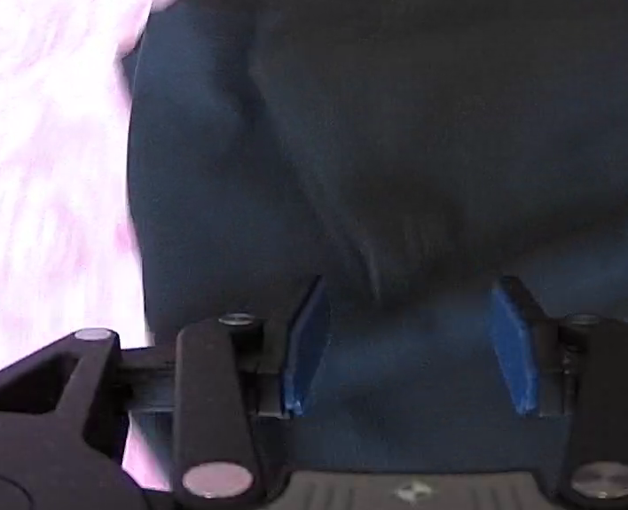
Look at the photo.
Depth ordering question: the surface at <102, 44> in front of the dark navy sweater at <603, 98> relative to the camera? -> no
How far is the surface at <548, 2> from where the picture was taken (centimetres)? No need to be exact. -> 23 centimetres
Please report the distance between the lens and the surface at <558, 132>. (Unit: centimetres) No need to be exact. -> 21 centimetres
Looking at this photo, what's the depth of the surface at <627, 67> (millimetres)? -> 208 millimetres
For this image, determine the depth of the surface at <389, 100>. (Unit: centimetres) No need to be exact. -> 23 centimetres
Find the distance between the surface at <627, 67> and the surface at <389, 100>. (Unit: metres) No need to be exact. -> 0.09 metres
